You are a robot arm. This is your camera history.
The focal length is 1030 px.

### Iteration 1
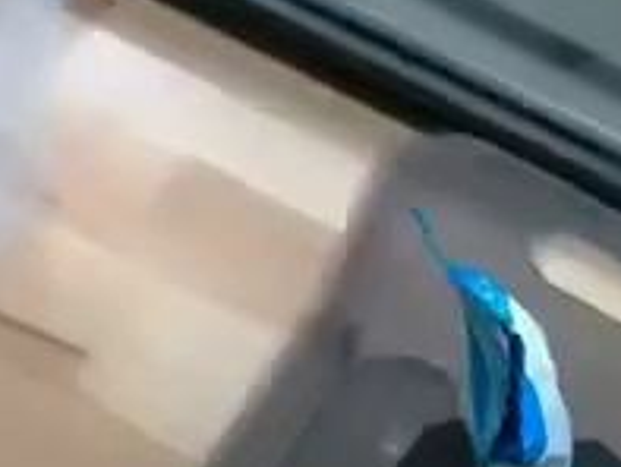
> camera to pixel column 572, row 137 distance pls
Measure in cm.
34

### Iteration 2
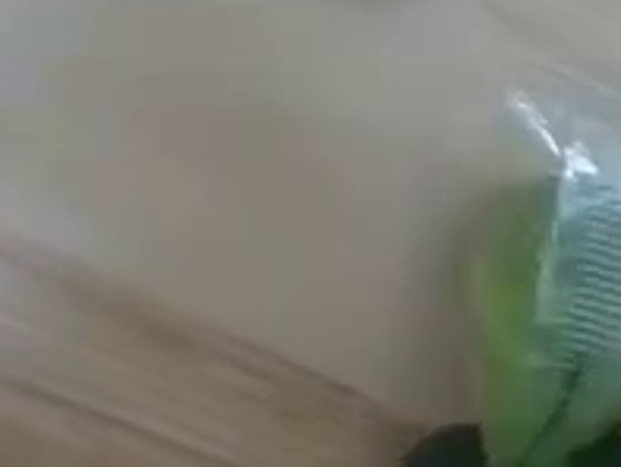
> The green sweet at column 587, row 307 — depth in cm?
9
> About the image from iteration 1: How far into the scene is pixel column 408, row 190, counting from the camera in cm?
33
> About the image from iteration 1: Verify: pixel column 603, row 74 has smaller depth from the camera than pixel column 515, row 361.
No.
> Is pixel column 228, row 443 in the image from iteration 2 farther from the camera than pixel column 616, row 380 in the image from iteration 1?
No.
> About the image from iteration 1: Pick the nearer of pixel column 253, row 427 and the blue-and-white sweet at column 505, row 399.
blue-and-white sweet at column 505, row 399
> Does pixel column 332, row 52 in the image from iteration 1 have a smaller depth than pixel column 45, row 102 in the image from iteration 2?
No.
